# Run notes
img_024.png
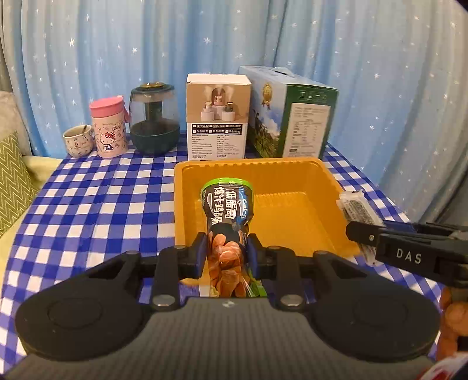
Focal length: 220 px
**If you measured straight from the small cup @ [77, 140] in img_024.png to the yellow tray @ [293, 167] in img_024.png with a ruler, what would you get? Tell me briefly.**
Somewhere around 51.4 centimetres.

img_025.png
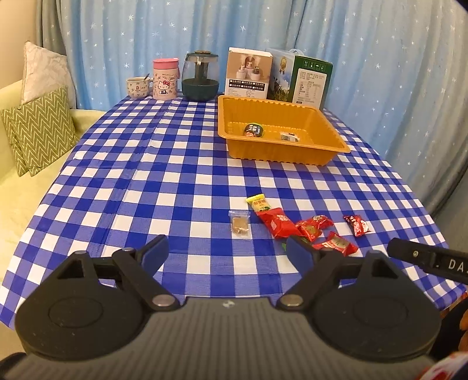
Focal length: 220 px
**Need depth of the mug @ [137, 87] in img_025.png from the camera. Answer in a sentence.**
That's 64.7 centimetres.

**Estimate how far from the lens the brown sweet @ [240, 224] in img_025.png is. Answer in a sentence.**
It's 29.2 centimetres away.

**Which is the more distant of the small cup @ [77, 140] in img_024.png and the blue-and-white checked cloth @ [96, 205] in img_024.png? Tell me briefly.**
Farther: the small cup

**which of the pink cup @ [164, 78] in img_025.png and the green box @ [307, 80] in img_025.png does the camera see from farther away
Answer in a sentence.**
I'd go with the pink cup.

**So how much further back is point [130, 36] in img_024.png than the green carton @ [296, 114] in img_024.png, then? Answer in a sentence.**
The gap is 18.2 centimetres.

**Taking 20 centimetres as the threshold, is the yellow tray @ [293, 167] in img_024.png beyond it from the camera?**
yes

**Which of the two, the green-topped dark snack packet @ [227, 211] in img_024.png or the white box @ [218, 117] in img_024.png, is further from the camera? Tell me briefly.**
The white box, I'd say.

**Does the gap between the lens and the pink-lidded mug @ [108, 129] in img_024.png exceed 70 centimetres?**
no

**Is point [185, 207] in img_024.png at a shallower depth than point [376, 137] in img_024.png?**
yes

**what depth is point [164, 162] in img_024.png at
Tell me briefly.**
Maybe 49.0 centimetres.

